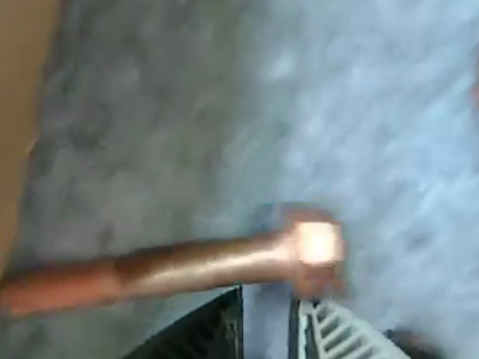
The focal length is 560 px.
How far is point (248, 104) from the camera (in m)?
0.099
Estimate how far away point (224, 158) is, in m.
0.103
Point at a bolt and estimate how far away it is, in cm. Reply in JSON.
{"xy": [163, 269], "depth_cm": 11.2}
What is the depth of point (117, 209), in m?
0.108
